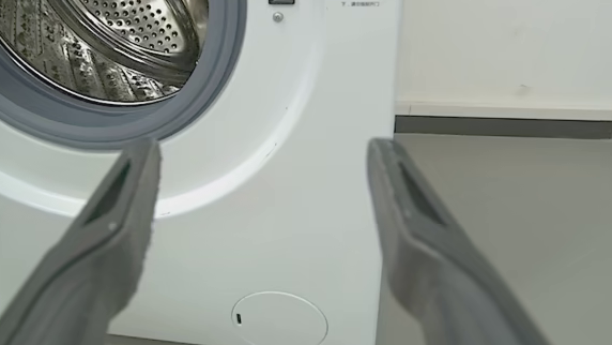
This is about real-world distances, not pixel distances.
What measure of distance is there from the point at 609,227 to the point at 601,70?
0.316 m

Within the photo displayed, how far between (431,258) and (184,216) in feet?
1.636

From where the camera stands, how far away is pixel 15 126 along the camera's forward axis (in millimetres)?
535

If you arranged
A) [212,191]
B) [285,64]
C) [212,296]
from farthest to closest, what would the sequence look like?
[212,296], [212,191], [285,64]

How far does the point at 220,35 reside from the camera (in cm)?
45.3

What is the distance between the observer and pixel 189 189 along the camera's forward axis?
0.554m

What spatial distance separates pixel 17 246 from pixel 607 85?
3.467ft

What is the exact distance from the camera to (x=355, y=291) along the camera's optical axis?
59.9 centimetres

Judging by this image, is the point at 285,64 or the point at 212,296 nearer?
the point at 285,64

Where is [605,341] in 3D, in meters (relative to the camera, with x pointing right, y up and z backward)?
(0.387, -0.218, -0.736)

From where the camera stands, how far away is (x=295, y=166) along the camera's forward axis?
507mm

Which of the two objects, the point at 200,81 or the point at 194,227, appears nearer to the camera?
the point at 200,81

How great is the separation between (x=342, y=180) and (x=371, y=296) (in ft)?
0.522

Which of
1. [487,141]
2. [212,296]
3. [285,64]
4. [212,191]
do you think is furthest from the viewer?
[487,141]

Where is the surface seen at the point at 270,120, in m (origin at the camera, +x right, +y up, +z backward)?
(-0.035, 0.049, -0.498)

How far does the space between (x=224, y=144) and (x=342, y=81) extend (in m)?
0.142

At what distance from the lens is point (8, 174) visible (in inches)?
22.37

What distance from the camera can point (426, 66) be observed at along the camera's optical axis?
3.443 feet

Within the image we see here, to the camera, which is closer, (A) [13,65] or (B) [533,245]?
(A) [13,65]

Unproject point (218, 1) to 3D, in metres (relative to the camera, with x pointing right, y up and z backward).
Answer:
(-0.075, 0.146, -0.434)

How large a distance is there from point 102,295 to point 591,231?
0.963 m

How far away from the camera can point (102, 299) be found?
0.081 m

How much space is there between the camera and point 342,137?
1.586 feet
